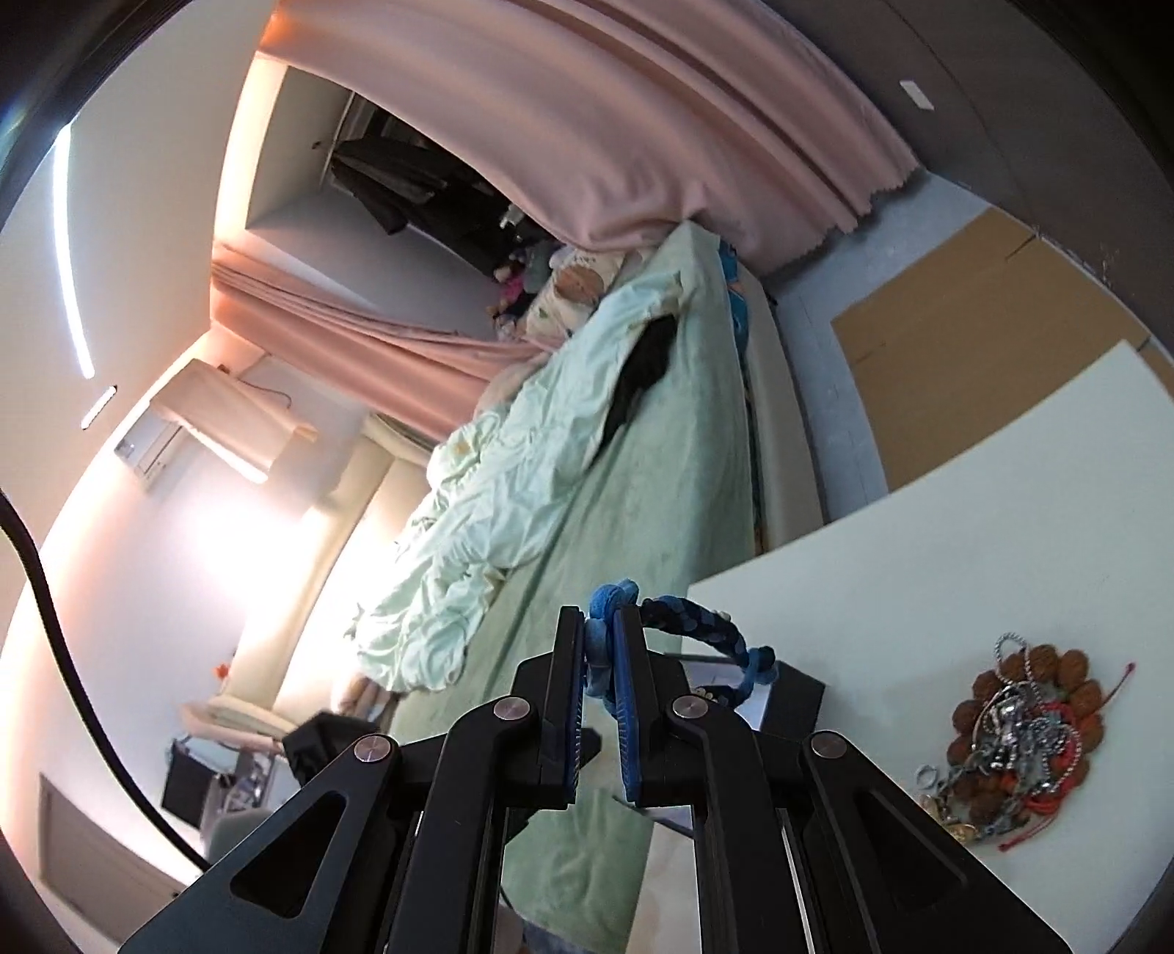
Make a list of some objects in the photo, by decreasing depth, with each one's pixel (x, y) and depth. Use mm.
pink curtain: [431, 382]; 2124 mm
light green blanket: [504, 483]; 1060 mm
light green blanket: [666, 507]; 544 mm
bed: [667, 505]; 544 mm

